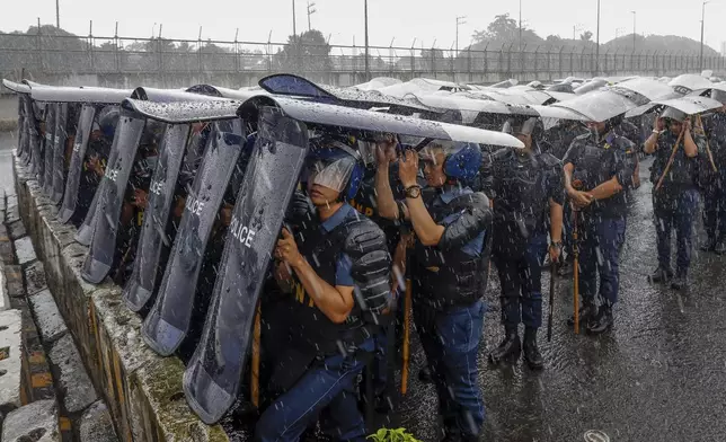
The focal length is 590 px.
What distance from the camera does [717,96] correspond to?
8.44 metres

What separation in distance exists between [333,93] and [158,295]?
1.87 meters

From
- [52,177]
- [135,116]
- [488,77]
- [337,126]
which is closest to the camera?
[337,126]

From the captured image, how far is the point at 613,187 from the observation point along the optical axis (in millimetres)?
5574

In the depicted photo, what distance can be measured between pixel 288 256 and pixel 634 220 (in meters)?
9.08

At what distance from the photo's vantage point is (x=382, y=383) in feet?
14.1

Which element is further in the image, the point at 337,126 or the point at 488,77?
the point at 488,77

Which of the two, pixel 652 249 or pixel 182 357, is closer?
pixel 182 357

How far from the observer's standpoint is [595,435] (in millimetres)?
4047

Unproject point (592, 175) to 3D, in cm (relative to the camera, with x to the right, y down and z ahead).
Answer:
(225, -45, 580)

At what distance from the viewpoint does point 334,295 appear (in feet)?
9.07

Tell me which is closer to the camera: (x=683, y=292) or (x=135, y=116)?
(x=135, y=116)

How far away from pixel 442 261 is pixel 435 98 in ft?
10.8

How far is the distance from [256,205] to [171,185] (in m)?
1.35

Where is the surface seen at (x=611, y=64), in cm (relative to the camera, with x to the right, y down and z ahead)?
(2428, -1525, 5788)

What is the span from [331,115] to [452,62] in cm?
3610

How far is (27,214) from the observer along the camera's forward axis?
29.8 feet

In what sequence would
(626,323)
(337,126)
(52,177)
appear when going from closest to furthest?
(337,126) < (626,323) < (52,177)

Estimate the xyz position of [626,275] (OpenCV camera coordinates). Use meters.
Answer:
(3.31, 0.69, 7.44)

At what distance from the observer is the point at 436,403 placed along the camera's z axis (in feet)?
15.1

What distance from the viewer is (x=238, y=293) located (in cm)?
272

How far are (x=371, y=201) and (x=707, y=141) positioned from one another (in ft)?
17.6

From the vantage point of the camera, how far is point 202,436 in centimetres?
257
